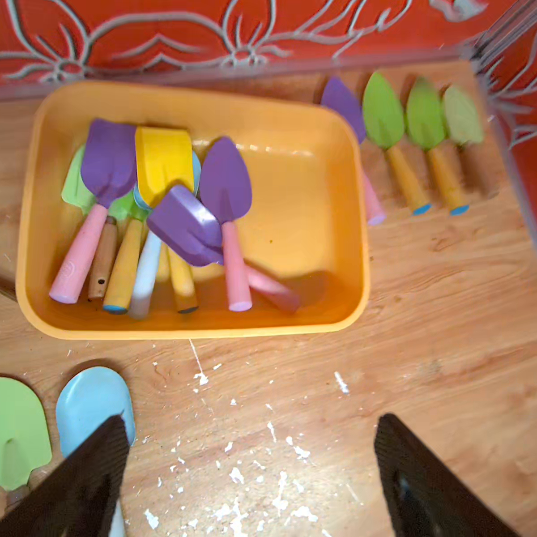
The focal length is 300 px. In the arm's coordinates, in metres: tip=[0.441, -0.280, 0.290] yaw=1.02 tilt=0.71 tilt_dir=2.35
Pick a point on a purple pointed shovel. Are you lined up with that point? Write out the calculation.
Purple pointed shovel: at (227, 194)
Where the gripper would land if lowered vertically: (203, 356)
Offset right in the picture: about 0.023 m
Offset up in the picture: about 0.181 m
Picture right, in the arm's axes = (cos(yaw), sin(yaw)) = (cos(1.02), sin(1.02)) = (0.523, 0.852)
Picture up, in the arm's axes = (-sin(yaw), cos(yaw)) = (-0.852, 0.523)
Move = offset right * picture right + offset up * picture up = 0.023 * (0.523, 0.852) + 0.181 * (-0.852, 0.523) = (-0.142, 0.114) m
Goal = tip + move = (0.441, -0.280) + (-0.142, 0.114) = (0.299, -0.166) m
Length of the move = sqrt((-0.142)^2 + 0.114^2) = 0.182 m
Lined up (within 0.02 m)? 0.182 >= 0.02, so no
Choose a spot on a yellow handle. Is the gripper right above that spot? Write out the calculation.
Yellow handle: at (409, 185)
Where the gripper would land if lowered vertically: (203, 356)
Offset right in the picture: about 0.283 m
Offset up in the picture: about 0.215 m
Picture right, in the arm's axes = (cos(yaw), sin(yaw)) = (cos(1.02), sin(1.02)) = (0.523, 0.852)
Picture up, in the arm's axes = (-sin(yaw), cos(yaw)) = (-0.852, 0.523)
Move = offset right * picture right + offset up * picture up = 0.283 * (0.523, 0.852) + 0.215 * (-0.852, 0.523) = (-0.035, 0.354) m
Goal = tip + move = (0.441, -0.280) + (-0.035, 0.354) = (0.406, 0.074) m
Length of the move = sqrt((-0.035)^2 + 0.354^2) = 0.356 m
Lined up (within 0.02 m)? 0.356 >= 0.02, so no
